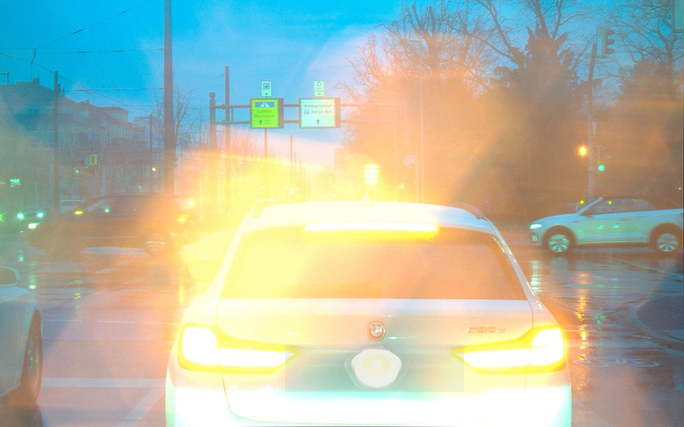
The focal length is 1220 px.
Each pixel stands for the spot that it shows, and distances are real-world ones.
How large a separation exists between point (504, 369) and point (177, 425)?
132 cm

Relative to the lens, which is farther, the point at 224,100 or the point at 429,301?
the point at 224,100

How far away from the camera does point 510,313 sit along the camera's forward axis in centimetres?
490

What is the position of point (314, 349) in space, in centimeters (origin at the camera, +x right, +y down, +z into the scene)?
(-10, 56, 484)

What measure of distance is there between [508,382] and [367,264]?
2.40 ft

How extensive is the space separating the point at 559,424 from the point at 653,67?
40.8 feet

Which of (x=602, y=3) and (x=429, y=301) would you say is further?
(x=602, y=3)

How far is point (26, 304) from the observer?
8411mm

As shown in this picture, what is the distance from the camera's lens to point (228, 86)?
68965mm

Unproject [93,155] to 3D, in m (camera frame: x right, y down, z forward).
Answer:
(-9.82, -2.13, 48.67)

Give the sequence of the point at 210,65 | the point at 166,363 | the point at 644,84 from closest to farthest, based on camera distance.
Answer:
1. the point at 166,363
2. the point at 644,84
3. the point at 210,65

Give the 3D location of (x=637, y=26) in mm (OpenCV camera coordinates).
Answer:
(4031, -2465, 16549)

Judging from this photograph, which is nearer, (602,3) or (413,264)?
(413,264)

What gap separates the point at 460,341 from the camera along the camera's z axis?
4851 mm

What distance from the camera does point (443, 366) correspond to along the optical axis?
487 cm

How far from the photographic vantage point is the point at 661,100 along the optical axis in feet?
54.1

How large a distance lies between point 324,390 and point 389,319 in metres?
0.39

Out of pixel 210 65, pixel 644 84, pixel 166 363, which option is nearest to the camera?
pixel 166 363

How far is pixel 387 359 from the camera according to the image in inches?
191

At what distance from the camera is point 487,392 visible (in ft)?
16.0

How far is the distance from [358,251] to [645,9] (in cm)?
1252

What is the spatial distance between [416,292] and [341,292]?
11.9 inches

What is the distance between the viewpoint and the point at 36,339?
8605 millimetres
